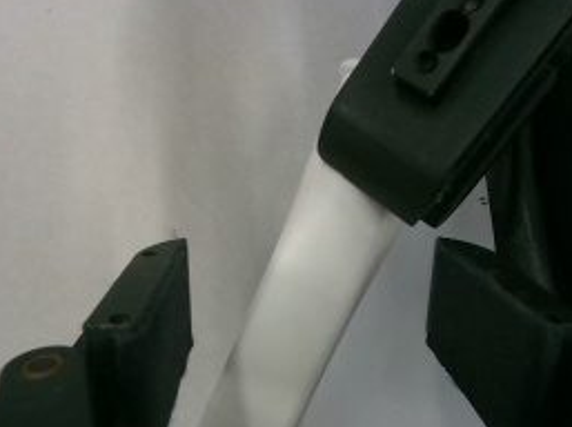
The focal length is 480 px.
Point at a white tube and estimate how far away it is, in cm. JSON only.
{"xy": [341, 230], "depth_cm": 9.3}
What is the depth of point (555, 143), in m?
0.223
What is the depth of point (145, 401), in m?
0.072
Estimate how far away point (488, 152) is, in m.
0.102
